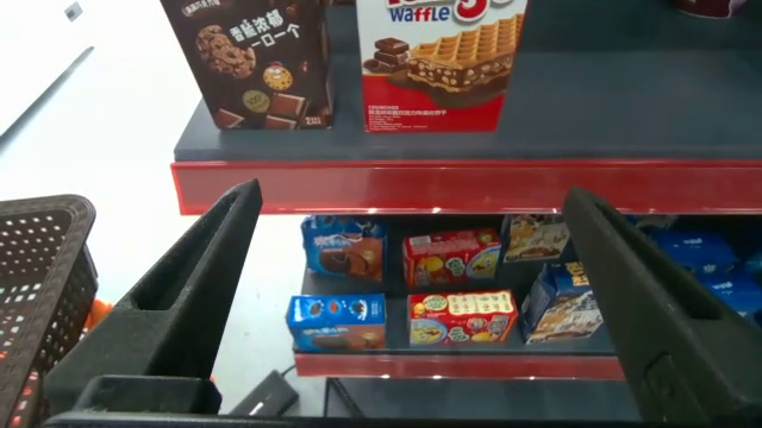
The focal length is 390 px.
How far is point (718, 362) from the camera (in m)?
0.07
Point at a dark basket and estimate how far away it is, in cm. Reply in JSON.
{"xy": [56, 213], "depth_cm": 33.9}
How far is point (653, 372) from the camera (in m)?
0.08
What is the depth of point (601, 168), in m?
0.26
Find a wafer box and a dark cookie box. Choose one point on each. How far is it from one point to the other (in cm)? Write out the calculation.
Wafer box: at (437, 43), depth: about 22.2 cm
Dark cookie box: at (253, 42), depth: about 23.1 cm
Offset across the image: about 10.8 cm
Depth offset = 23.1 - 22.2 = 0.9 cm
Distance = sqrt(offset across the image^2 + depth offset^2) = sqrt(10.8^2 + 0.9^2) = 10.8 cm
